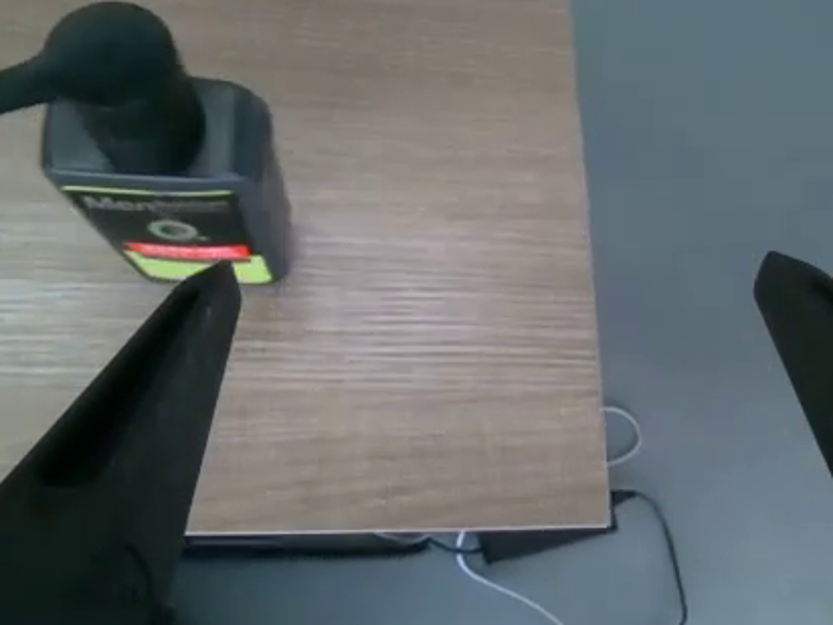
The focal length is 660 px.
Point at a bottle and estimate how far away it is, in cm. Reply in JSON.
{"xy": [158, 162], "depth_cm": 19.5}
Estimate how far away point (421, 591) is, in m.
0.888
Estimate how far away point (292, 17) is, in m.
0.334
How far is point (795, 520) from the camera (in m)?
0.996
